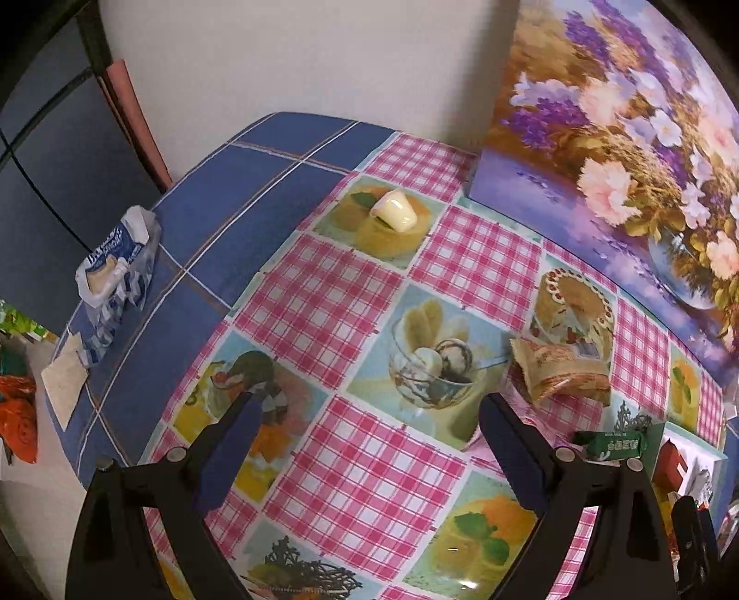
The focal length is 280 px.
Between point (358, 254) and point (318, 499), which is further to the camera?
point (358, 254)

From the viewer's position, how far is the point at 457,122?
33.2 centimetres

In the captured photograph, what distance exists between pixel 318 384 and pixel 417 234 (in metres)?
0.182

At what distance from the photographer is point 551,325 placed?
239 mm

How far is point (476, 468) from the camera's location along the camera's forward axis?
0.192m

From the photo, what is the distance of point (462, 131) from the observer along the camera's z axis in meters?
0.340

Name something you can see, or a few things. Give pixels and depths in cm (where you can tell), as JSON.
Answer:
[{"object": "green packet", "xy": [610, 446]}, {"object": "brown snack packet", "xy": [559, 374], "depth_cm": 17.9}, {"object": "blue-and-white bag", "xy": [116, 262]}, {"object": "pale yellow jelly cup", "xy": [393, 209], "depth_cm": 26.7}]

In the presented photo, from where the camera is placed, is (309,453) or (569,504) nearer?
(569,504)

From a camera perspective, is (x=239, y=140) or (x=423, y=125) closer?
(x=423, y=125)

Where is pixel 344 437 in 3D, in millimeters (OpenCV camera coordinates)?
(-19, 95, 208)

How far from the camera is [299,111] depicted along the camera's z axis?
44.4 centimetres

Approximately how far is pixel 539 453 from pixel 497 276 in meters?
0.229

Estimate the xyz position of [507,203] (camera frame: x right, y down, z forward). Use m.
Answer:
(0.165, -0.135, 0.288)

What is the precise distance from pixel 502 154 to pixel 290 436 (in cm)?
35.1

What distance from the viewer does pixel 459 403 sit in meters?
0.216

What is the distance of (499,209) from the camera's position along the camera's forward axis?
29.9 cm

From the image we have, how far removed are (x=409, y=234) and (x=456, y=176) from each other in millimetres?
136

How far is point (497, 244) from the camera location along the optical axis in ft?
0.924
